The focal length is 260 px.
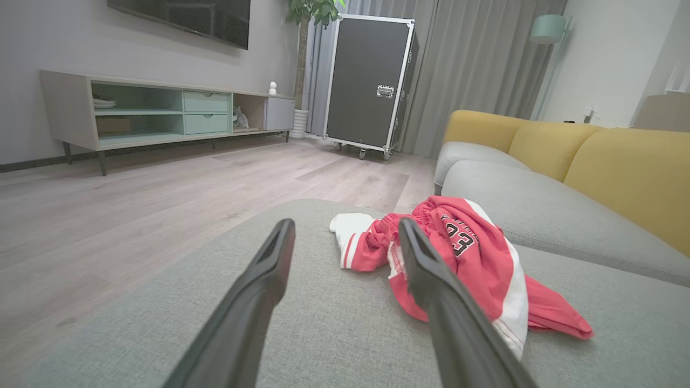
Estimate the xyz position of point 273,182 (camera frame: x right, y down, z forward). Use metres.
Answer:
(-0.447, -0.150, 1.661)

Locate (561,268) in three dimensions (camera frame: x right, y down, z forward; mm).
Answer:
(324, 92, 384)

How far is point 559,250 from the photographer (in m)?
0.60

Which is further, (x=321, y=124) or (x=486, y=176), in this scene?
(x=321, y=124)

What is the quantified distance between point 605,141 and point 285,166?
1.88 m

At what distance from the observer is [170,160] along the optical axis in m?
1.75

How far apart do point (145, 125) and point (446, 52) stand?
3.19 metres

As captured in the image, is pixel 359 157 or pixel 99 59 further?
pixel 359 157

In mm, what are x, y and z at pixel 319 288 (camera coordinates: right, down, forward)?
(-26, 86, 278)

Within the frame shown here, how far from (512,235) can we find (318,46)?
3457 millimetres

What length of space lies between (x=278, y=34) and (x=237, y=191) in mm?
2243

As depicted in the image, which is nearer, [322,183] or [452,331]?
[452,331]

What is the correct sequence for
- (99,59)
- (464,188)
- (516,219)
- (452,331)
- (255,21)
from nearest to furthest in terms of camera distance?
(452,331), (516,219), (464,188), (99,59), (255,21)

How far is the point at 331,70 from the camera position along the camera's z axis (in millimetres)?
2531

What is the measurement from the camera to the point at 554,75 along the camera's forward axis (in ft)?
8.60

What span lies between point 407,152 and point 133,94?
9.656ft

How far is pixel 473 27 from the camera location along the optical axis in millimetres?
2973

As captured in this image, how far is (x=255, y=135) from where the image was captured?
301.9 centimetres

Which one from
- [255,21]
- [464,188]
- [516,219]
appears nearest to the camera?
[516,219]

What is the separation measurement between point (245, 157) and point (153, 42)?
93.6 centimetres

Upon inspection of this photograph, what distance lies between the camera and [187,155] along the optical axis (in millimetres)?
1930

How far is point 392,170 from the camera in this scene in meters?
2.48

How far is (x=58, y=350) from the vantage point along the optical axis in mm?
184
